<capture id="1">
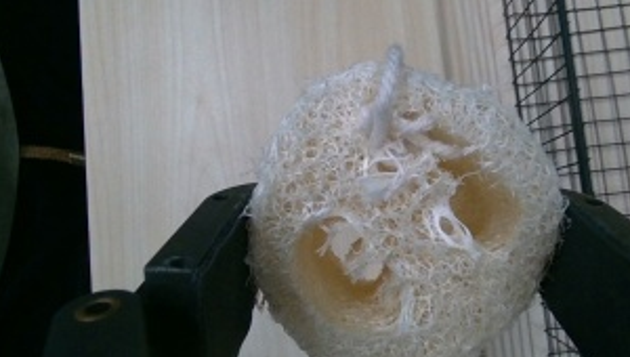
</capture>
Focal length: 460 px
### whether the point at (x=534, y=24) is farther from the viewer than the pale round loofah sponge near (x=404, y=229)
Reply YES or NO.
YES

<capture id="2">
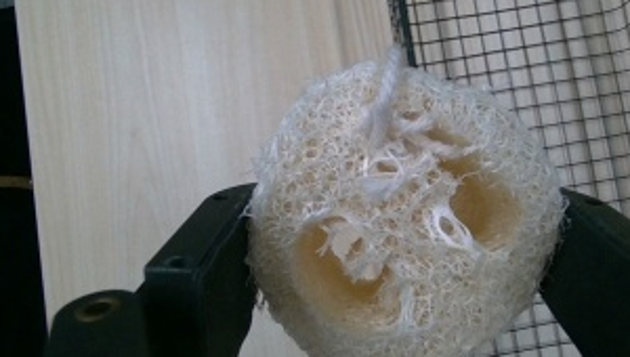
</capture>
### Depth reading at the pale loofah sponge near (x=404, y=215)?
The depth at the pale loofah sponge near (x=404, y=215) is 7.8 cm.

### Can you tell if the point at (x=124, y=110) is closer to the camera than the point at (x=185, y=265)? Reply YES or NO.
NO

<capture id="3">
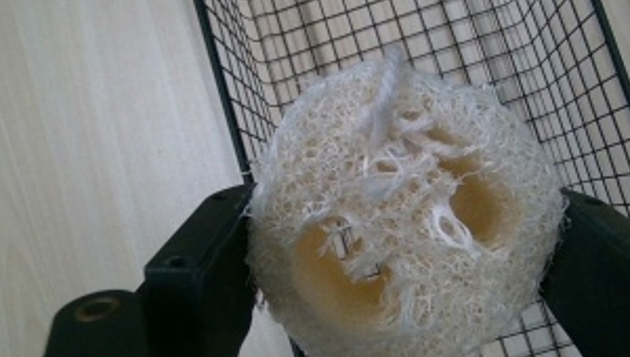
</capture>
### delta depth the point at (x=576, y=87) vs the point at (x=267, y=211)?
Along the depth axis, the point at (x=576, y=87) lies beyond the point at (x=267, y=211) by 14.7 cm.

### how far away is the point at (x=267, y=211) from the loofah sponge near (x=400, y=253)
The distance of the loofah sponge near (x=400, y=253) from the point at (x=267, y=211) is about 2.5 cm.

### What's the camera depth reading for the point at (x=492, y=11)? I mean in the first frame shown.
The photo places the point at (x=492, y=11) at a depth of 25.0 cm.

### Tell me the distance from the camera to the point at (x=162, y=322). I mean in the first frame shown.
The depth of the point at (x=162, y=322) is 7.0 cm.

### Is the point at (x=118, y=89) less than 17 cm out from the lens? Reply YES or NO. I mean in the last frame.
NO

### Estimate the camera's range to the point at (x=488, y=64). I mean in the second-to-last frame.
The point at (x=488, y=64) has a depth from the camera of 27.8 cm.

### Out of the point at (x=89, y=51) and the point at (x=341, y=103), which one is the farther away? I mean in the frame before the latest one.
Comparing how far the point at (x=89, y=51) and the point at (x=341, y=103) are from the camera, the farther is the point at (x=89, y=51).

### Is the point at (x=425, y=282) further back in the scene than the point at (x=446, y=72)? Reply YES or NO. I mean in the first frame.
NO

